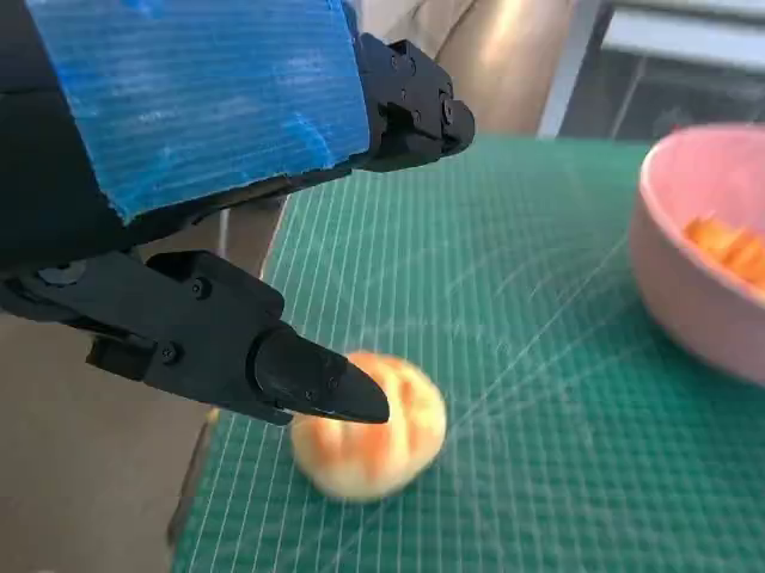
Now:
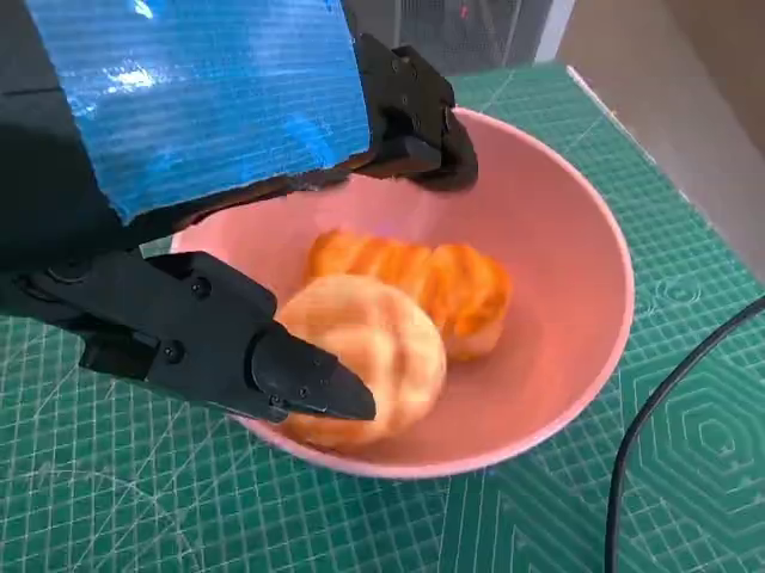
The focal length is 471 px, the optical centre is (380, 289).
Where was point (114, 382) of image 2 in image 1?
[488, 287]
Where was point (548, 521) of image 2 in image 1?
out of view
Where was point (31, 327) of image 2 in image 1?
[423, 237]
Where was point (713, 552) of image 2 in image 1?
out of view
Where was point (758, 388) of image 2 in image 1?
out of view
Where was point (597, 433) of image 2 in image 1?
out of view
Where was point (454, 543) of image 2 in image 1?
out of view
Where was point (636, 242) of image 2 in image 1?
out of view
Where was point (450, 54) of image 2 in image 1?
hidden
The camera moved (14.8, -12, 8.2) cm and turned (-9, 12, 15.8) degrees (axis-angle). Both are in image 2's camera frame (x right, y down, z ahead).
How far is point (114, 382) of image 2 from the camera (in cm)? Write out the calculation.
In image 1: (488, 287)
Lens distortion: small
With the camera's turn undone = (488, 287) rotated by (9, -12, -15.8) degrees = (375, 198)
Parallax in x = 375 - 114 = 261 px
Pixels from centre = 375 - 380 = -5 px
Depth = (focal length * move right - pixels from centre * move ahead) / parallax = (471 * 14.8 - (-5) * 8.2) / 261 = (6970.8 - (-41)) / 261 = 7011.8 / 261 = 26.9 cm
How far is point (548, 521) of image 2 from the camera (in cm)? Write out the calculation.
In image 1: out of view, so can't triangulate
Estimated depth ~ 23.3 cm
